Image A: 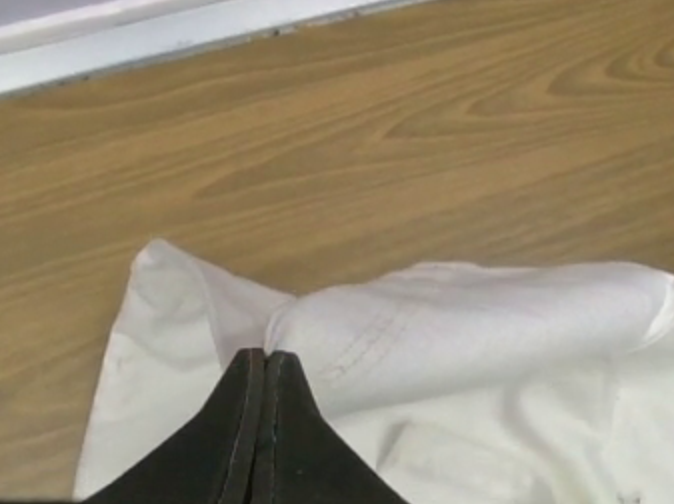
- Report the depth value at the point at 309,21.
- 407 millimetres.
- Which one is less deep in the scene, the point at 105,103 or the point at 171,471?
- The point at 171,471.
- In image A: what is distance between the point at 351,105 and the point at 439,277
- 96 millimetres.
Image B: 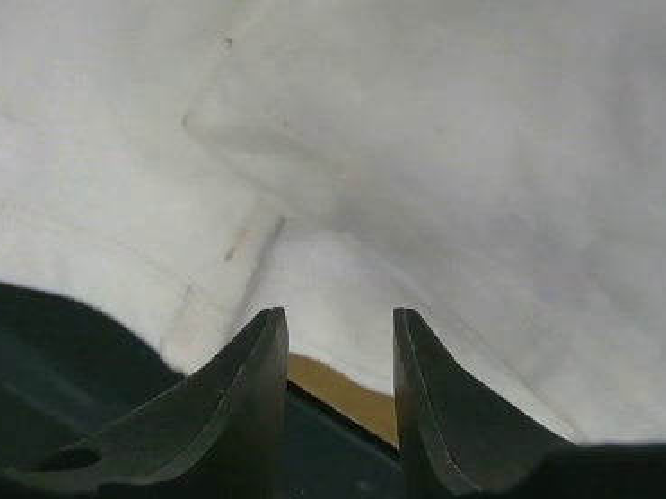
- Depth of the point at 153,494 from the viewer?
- 62 millimetres.
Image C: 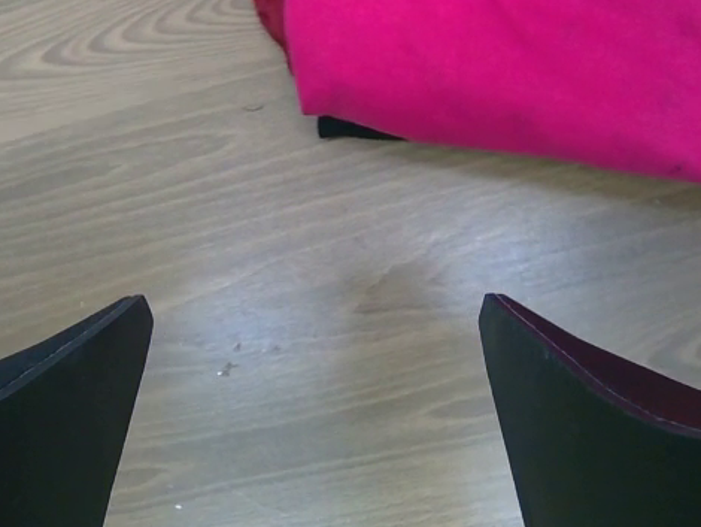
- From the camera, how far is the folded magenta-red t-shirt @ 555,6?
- 231 millimetres.
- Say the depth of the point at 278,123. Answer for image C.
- 315 millimetres.
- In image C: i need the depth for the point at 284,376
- 308 millimetres.
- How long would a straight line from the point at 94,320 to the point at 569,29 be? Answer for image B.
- 152 millimetres.
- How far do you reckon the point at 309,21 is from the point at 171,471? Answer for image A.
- 351 millimetres.
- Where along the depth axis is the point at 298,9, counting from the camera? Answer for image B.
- 144 millimetres.
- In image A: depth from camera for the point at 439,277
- 375 millimetres.
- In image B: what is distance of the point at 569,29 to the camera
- 134 millimetres.
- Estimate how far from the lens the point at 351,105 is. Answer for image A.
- 393 millimetres.
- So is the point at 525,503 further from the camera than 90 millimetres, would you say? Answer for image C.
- Yes.
